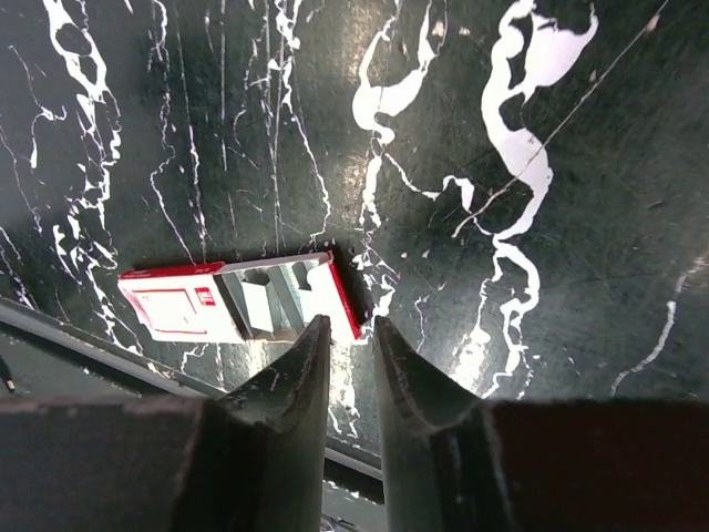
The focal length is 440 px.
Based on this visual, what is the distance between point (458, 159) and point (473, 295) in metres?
0.051

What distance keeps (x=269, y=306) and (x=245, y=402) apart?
0.392 ft

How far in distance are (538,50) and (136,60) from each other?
14.1cm

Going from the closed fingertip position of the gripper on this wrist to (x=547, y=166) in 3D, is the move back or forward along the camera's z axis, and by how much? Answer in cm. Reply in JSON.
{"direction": "back", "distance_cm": 2.3}

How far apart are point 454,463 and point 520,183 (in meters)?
0.110

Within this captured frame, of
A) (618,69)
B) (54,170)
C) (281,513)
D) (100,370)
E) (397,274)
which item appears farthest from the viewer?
(100,370)

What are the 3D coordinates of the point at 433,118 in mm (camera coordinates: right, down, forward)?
(23, -46, 132)

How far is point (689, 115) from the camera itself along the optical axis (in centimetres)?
10.8

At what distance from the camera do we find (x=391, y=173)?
146mm

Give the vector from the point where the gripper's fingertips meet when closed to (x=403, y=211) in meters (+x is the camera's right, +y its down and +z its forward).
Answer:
(0.017, -0.040, 0.003)

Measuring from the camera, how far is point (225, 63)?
0.149m

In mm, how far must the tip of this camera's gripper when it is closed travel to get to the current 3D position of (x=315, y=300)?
36

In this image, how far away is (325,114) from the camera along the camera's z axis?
144 mm

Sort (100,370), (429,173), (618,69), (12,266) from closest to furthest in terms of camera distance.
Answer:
(618,69)
(429,173)
(12,266)
(100,370)

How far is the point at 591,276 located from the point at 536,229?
0.023 metres

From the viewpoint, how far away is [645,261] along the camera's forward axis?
13.0 cm

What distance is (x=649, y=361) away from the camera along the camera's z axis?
146 mm

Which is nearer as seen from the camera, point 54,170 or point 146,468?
point 146,468

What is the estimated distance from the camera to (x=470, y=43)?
11.8 cm

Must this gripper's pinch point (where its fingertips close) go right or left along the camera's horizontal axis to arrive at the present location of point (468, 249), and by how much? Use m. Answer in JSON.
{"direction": "right", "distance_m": 0.039}

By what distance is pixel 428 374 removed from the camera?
3.65 inches

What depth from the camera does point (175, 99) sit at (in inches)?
6.45

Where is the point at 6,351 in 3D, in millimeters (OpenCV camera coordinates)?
(-289, 67, 352)

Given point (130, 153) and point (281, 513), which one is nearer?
point (281, 513)

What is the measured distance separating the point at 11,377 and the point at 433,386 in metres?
0.438

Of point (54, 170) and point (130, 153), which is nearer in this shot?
point (130, 153)

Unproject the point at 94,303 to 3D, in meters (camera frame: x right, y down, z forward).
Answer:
(-0.162, 0.020, 0.263)
